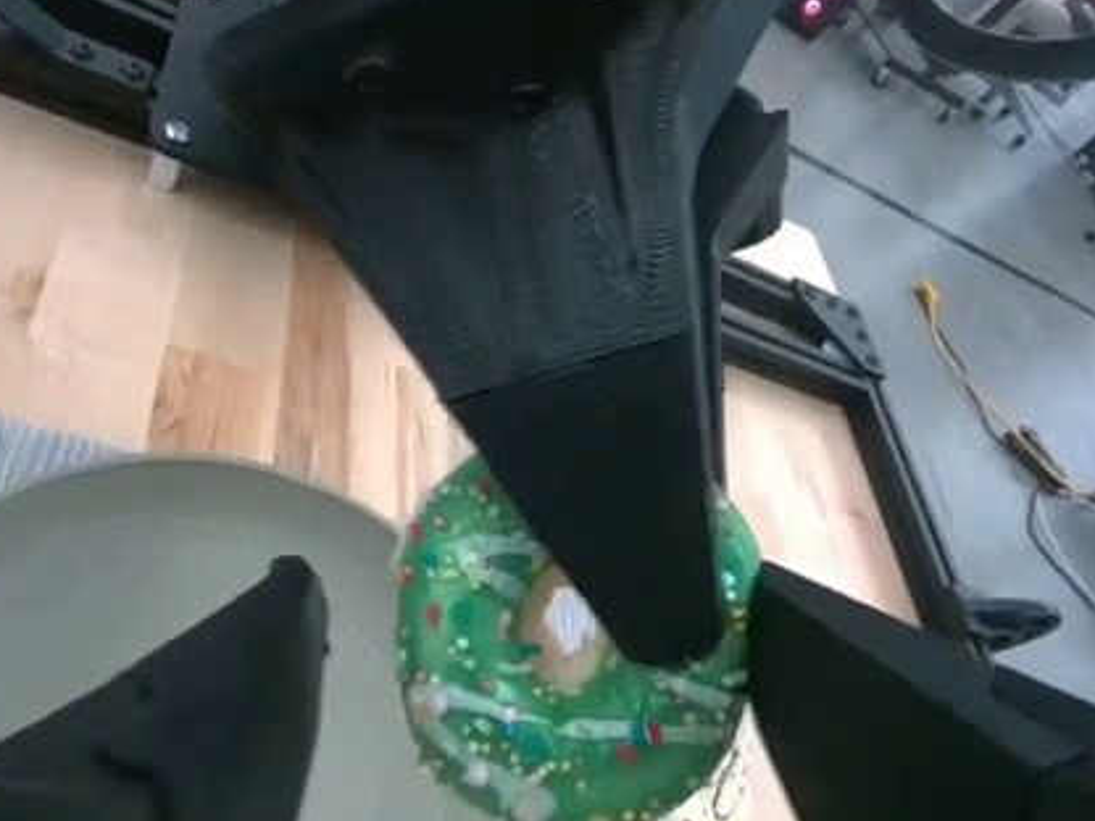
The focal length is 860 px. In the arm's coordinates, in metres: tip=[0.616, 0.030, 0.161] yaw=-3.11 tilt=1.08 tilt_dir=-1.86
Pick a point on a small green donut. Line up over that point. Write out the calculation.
Small green donut: at (567, 738)
Where the gripper would land: (533, 589)
Error right in the picture ≈ 0.003 m
Error up in the picture ≈ -0.018 m
Picture right, in the arm's axes = (cos(yaw), sin(yaw)) = (cos(-3.11), sin(-3.11)) = (-1.000, -0.032)
Picture up, in the arm's axes = (-sin(yaw), cos(yaw)) = (0.032, -1.000)
Move = error right × picture right + error up × picture up = 0.003 × (-1.000, -0.032) + (-0.018) × (0.032, -1.000) = (-0.004, 0.018) m
New position = tip + move = (0.616, 0.030) + (-0.004, 0.018) = (0.612, 0.048) m
Length of the move = √((-0.004)² + 0.018²) = 0.018 m
Lined up to begin with (within 0.02 m)? 0.018 < 0.02, so yes
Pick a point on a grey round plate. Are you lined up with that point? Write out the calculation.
Grey round plate: at (88, 567)
Where the gripper would land: (533, 589)
Error right in the picture ≈ -0.040 m
Error up in the picture ≈ 0.064 m
Picture right, in the arm's axes = (cos(yaw), sin(yaw)) = (cos(-3.11), sin(-3.11)) = (-1.000, -0.032)
Picture up, in the arm's axes = (-sin(yaw), cos(yaw)) = (0.032, -1.000)
Move = error right × picture right + error up × picture up = -0.040 × (-1.000, -0.032) + 0.064 × (0.032, -1.000) = (0.042, -0.063) m
New position = tip + move = (0.616, 0.030) + (0.042, -0.063) = (0.658, -0.033) m
Length of the move = √(0.042² + (-0.063)²) = 0.076 m
Lined up (within 0.02 m)? 0.076 ≥ 0.02, so no
